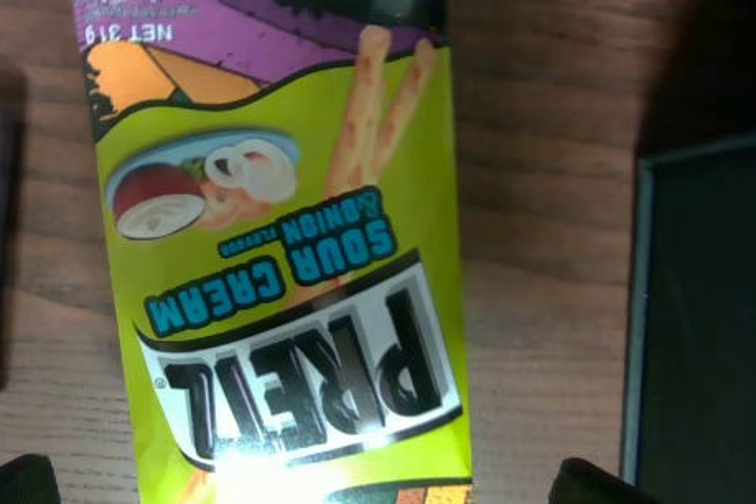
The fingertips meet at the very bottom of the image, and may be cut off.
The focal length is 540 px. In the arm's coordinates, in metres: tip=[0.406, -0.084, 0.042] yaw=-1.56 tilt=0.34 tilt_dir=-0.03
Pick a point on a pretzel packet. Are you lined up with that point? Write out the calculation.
Pretzel packet: pixel (270, 101)
Going straight down, the gripper lands at: (293, 440)
Offset right in the image: about -0.005 m
Offset up in the image: about 0.070 m
Image right, in the arm's axes = (cos(yaw), sin(yaw)) = (cos(-1.56), sin(-1.56)) = (0.011, -1.000)
Image up, in the arm's axes = (-sin(yaw), cos(yaw)) = (1.000, 0.011)
Move = offset right * image right + offset up * image up = -0.005 * (0.011, -1.000) + 0.070 * (1.000, 0.011) = (0.070, 0.006) m
New position = tip + move = (0.406, -0.084) + (0.070, 0.006) = (0.476, -0.078) m
Distance to move = sqrt(0.070^2 + 0.006^2) = 0.070 m
Lined up (within 0.02 m)? 0.070 >= 0.02, so no
